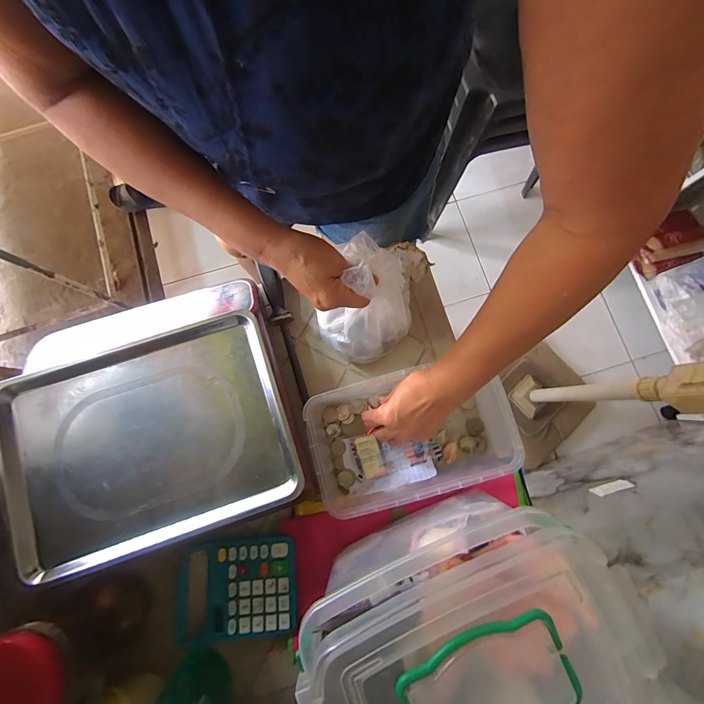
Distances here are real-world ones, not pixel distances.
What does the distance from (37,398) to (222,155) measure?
36.9 centimetres

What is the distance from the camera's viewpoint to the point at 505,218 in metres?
1.282

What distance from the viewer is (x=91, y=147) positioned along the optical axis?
296mm

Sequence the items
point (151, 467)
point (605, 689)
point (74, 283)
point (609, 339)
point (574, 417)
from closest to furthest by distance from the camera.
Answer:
point (605, 689), point (151, 467), point (74, 283), point (574, 417), point (609, 339)

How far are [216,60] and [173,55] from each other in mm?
24

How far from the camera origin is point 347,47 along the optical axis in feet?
0.574

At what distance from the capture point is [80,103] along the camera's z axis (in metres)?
0.273

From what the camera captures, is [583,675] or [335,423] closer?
[583,675]

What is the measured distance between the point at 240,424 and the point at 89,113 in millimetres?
322

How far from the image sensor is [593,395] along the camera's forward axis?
32.89 inches

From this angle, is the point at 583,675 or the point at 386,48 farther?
the point at 583,675

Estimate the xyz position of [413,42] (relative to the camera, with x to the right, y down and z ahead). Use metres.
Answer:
(0.033, -0.165, 0.179)

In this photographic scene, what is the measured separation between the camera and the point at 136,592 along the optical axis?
17.61 inches

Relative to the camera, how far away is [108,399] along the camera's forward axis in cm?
40.7

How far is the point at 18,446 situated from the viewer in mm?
387

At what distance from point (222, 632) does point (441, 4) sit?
63.2cm

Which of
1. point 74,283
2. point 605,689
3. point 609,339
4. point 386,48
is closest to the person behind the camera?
point 386,48

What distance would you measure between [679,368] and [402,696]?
675mm

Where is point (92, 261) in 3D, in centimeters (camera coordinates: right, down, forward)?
(-108.7, -37.7, 140.4)

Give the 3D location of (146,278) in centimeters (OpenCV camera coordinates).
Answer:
(-79.6, -28.5, 130.2)

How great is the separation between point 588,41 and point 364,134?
129 millimetres

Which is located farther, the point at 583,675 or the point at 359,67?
the point at 583,675

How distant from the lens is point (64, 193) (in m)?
1.455
